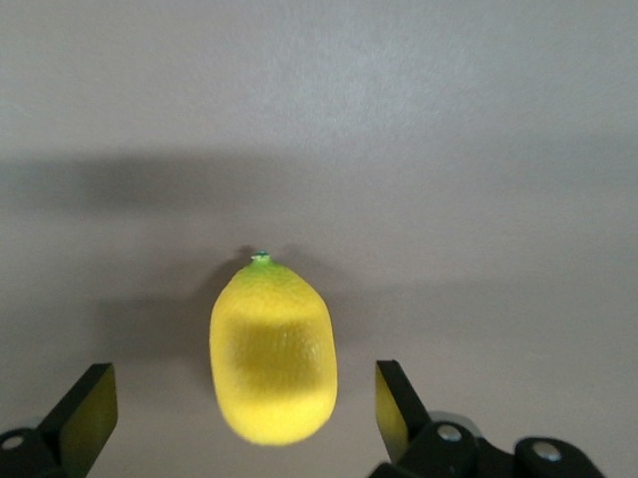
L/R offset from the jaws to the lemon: Right: 0.9 cm
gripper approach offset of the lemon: 1.1 cm
